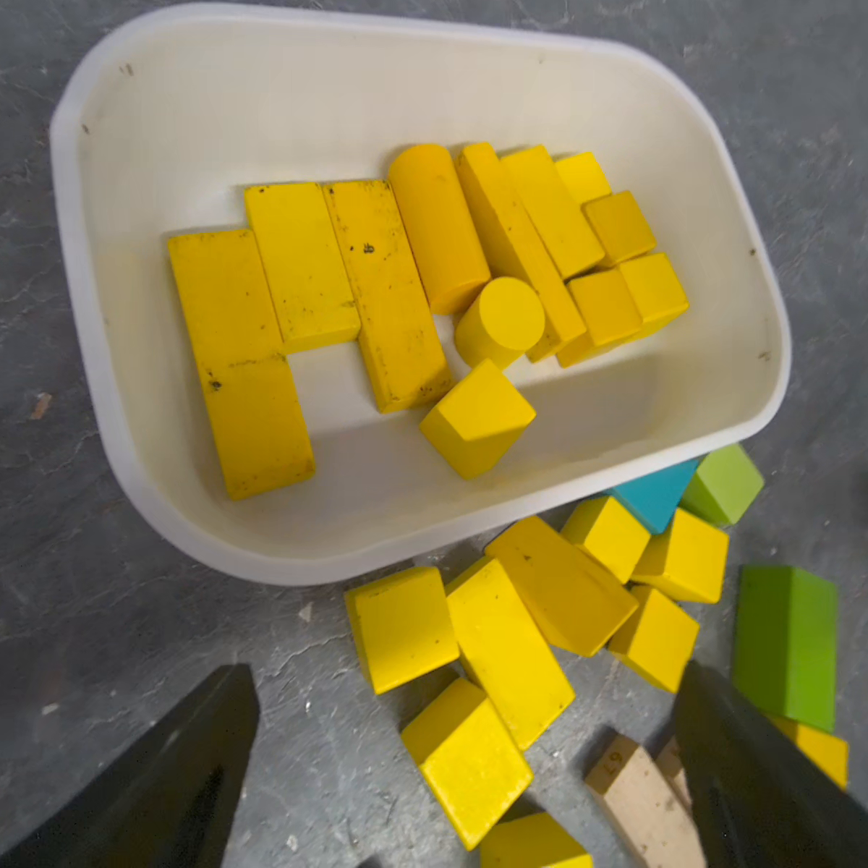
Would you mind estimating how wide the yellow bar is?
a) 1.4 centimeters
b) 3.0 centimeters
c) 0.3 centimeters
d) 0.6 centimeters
b)
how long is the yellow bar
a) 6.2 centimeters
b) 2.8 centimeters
a)
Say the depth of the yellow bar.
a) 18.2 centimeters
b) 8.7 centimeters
a)
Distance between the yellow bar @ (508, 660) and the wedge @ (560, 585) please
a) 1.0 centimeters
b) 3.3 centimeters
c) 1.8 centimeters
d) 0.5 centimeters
b)
